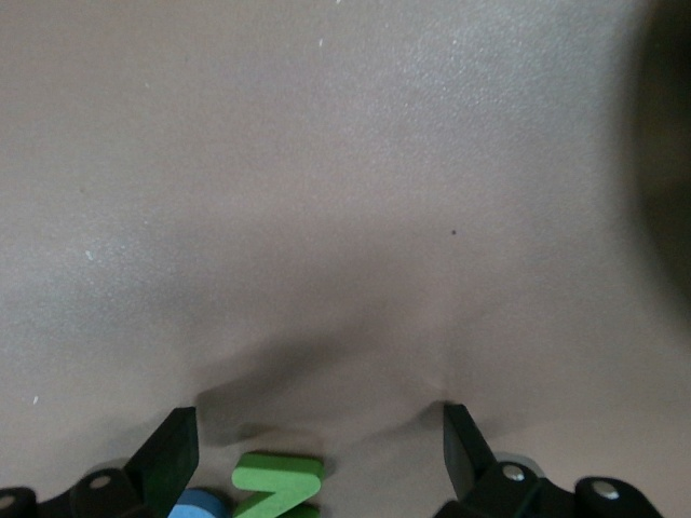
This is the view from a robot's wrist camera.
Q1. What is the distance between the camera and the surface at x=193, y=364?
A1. Around 147mm.

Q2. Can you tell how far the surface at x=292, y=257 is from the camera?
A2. Roughly 140mm from the viewpoint.

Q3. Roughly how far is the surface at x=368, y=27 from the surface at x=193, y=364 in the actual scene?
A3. approx 126mm

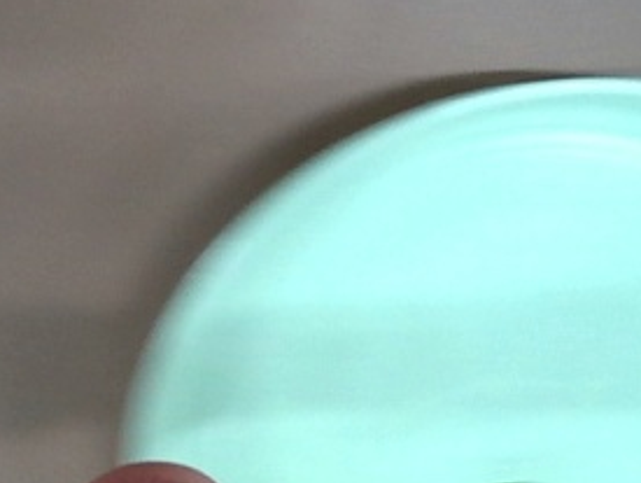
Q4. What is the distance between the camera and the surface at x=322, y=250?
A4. Around 222mm.

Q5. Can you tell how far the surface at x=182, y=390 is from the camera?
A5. Roughly 216mm from the viewpoint.

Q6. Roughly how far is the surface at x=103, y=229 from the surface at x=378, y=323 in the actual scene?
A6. approx 73mm

